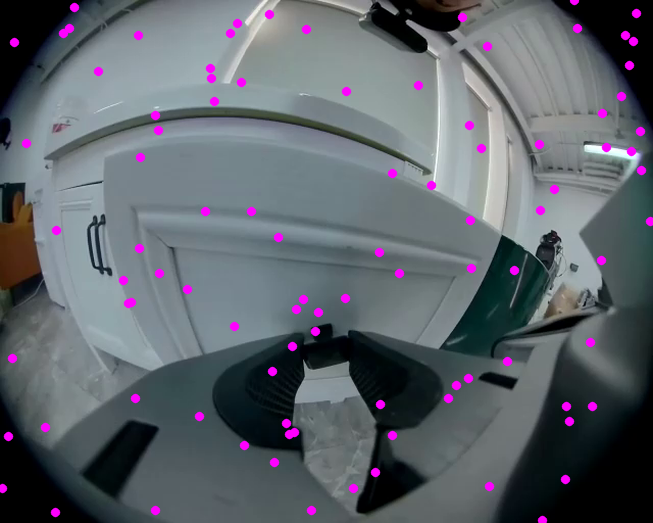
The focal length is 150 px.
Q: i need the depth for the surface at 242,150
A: ~5.5 cm.
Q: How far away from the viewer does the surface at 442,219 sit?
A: ~9.2 cm.
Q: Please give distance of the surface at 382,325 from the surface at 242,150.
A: ~13.8 cm.
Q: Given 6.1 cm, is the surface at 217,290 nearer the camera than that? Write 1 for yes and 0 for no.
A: 0
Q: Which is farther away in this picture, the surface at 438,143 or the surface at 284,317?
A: The surface at 438,143.
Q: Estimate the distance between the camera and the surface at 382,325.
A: ~10.9 cm.
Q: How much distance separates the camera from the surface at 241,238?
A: ~6.8 cm.
